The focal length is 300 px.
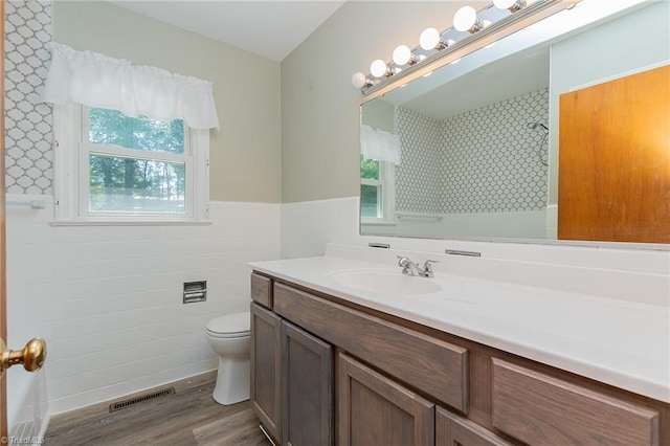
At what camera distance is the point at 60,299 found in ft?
5.56

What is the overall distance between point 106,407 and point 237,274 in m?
1.06

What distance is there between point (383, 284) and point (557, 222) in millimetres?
681

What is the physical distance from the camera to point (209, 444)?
4.85 ft

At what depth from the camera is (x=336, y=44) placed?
1.91 m

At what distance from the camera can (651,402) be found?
425 millimetres

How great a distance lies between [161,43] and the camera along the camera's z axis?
6.56 ft

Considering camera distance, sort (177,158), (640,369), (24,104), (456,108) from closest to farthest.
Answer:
(640,369), (456,108), (24,104), (177,158)

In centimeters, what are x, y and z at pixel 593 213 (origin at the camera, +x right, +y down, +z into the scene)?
(80, -3, 92)

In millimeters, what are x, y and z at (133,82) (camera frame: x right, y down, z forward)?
(-1251, -874, 1844)

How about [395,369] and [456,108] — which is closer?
[395,369]

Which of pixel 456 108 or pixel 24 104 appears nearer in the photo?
pixel 456 108

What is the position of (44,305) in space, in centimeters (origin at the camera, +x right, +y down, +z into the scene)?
(-162, 46, 165)

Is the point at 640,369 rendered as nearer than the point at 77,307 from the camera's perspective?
Yes

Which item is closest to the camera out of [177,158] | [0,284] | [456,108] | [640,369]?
[640,369]

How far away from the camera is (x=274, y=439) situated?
1389 mm

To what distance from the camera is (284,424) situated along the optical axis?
1265 millimetres

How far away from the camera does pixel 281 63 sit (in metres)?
2.52

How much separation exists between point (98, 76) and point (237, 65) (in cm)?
92

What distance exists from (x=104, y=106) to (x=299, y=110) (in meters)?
1.22

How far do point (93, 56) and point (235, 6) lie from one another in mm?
879

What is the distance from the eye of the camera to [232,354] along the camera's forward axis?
178cm

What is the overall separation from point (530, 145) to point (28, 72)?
2.48 metres
